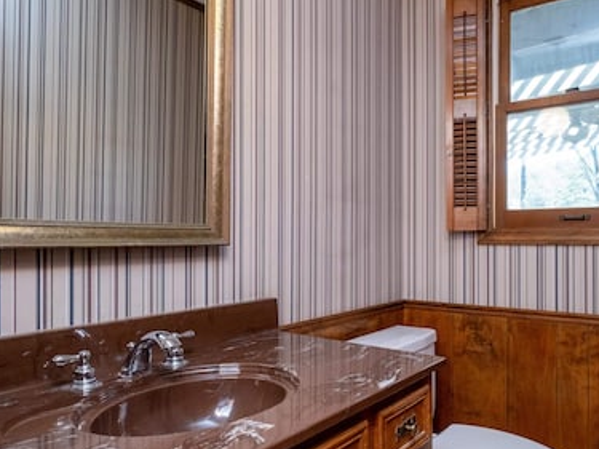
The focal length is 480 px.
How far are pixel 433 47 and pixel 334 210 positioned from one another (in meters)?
0.95

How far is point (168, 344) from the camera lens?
1058 mm

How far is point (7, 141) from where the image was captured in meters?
1.00

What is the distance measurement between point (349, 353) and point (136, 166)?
719 millimetres

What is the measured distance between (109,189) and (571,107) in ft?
5.54

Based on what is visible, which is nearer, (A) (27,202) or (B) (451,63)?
(A) (27,202)

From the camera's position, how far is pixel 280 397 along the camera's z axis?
103cm

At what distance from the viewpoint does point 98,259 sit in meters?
1.14

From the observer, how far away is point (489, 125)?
199cm

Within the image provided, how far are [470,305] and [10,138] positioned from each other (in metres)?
1.75

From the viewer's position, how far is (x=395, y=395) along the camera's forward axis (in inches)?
41.4

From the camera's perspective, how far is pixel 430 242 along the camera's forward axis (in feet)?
7.09

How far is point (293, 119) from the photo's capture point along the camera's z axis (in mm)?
1657

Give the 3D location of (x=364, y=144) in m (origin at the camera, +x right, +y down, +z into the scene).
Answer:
(0.28, -0.33, 2.01)

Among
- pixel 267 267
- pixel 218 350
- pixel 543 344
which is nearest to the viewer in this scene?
pixel 218 350

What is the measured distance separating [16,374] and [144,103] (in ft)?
2.21

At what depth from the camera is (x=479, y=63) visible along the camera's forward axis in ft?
6.54

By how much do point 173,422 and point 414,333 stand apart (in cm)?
114

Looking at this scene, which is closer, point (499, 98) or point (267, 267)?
point (267, 267)

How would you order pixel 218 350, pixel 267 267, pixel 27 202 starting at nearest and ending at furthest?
pixel 27 202, pixel 218 350, pixel 267 267

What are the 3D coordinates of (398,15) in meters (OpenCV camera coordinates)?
(0.46, -0.97, 2.24)

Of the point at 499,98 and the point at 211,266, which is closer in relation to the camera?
the point at 211,266

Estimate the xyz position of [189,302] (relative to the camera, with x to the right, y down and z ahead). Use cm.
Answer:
(-29, 21, 131)
